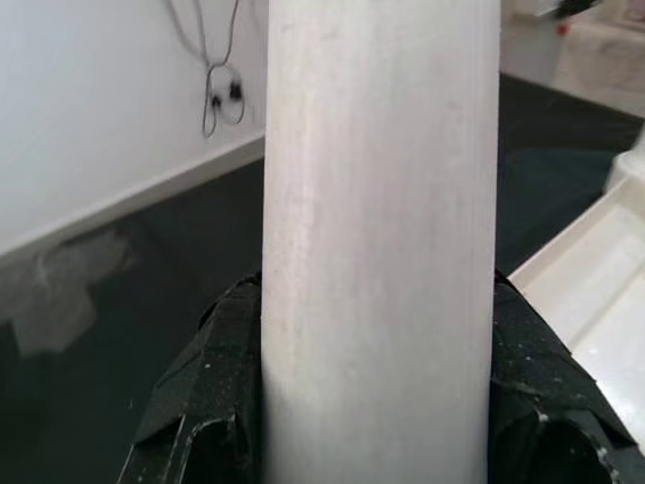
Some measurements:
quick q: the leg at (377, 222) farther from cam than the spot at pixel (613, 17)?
No
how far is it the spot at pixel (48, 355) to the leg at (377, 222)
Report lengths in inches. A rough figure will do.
About 15 inches.
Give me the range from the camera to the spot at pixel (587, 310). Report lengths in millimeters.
Around 331 millimeters.
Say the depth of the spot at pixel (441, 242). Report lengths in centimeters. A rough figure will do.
It's 6 centimeters away.
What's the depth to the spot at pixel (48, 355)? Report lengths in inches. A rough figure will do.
Maybe 14 inches.
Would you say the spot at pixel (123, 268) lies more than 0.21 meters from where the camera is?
Yes
